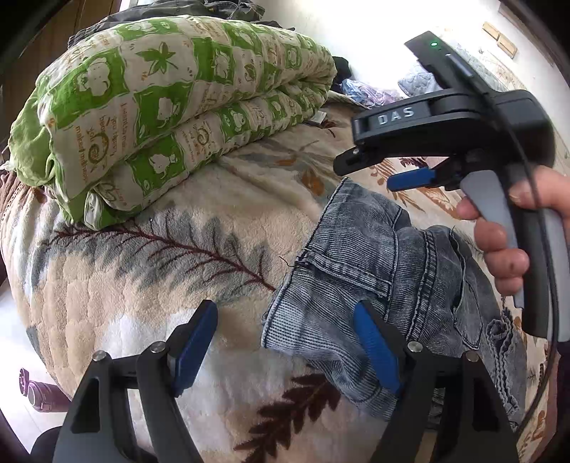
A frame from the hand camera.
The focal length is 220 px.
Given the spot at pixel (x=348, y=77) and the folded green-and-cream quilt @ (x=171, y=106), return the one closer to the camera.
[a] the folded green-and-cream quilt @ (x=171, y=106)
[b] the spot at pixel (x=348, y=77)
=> [a]
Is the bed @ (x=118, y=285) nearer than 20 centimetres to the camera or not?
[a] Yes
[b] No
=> [a]
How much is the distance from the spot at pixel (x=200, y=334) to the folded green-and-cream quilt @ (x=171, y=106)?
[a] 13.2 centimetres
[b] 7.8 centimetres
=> [a]
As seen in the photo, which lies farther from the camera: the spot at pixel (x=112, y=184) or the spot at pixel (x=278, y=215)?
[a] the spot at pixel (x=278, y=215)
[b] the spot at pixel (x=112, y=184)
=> [a]
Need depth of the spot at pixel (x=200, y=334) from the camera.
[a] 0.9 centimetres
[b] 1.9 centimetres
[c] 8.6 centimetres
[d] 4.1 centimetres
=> [c]
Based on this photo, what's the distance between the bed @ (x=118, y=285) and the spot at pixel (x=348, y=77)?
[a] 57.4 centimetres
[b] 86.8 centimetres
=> [b]
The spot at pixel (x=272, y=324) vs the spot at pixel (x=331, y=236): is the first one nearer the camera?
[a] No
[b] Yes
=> [b]
